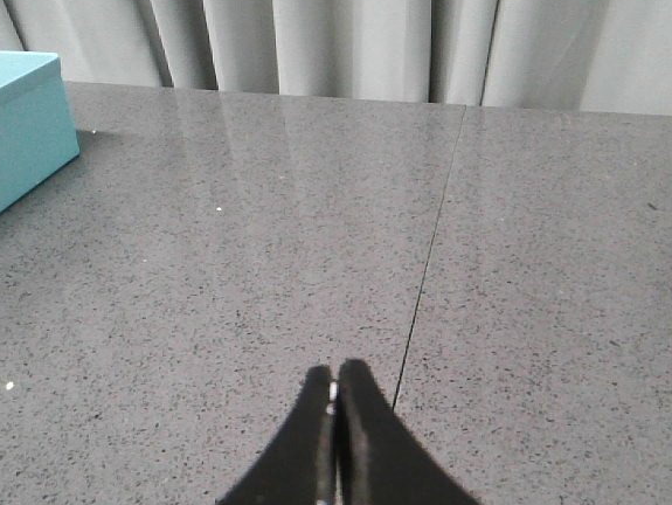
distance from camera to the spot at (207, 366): 0.361 m
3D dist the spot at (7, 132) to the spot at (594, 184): 0.516 m
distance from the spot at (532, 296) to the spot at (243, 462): 0.222 m
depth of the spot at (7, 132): 0.504 m
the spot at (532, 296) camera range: 0.400 m
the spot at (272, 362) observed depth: 0.361 m
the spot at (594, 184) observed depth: 0.513 m
